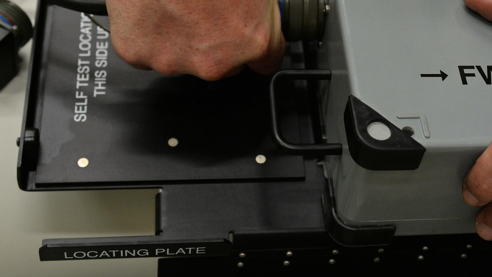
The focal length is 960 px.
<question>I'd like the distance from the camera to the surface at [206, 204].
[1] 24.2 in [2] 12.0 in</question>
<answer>1</answer>
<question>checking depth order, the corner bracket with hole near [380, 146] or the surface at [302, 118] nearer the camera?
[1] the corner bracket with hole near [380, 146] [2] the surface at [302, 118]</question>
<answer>1</answer>
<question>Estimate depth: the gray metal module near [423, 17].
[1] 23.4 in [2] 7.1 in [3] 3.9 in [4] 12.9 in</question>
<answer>1</answer>
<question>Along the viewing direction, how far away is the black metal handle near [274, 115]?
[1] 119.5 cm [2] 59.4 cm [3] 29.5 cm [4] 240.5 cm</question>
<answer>2</answer>
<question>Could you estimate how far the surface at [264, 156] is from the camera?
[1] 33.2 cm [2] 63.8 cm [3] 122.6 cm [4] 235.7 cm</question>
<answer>2</answer>
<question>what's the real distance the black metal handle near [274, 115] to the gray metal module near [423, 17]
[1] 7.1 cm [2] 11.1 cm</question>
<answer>2</answer>
